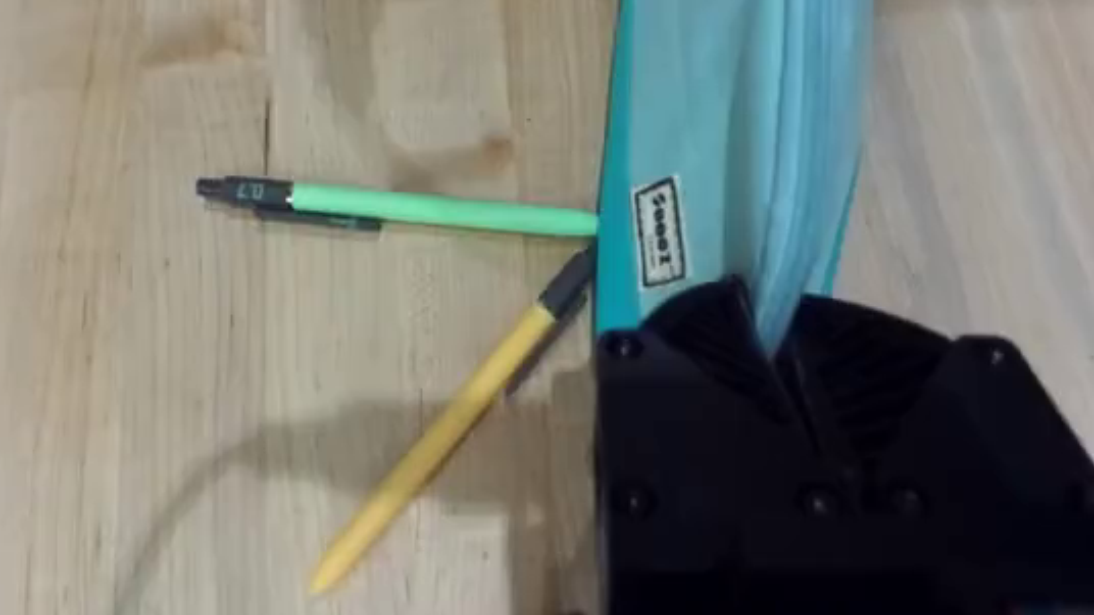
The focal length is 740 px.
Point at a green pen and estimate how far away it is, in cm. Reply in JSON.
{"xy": [345, 207], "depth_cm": 26.1}
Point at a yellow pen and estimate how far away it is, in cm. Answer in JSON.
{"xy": [558, 301], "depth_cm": 25.7}
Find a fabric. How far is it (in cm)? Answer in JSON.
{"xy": [731, 164], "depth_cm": 19.8}
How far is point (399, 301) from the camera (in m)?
0.262
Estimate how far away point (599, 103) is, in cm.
28.9
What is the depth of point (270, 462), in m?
0.244
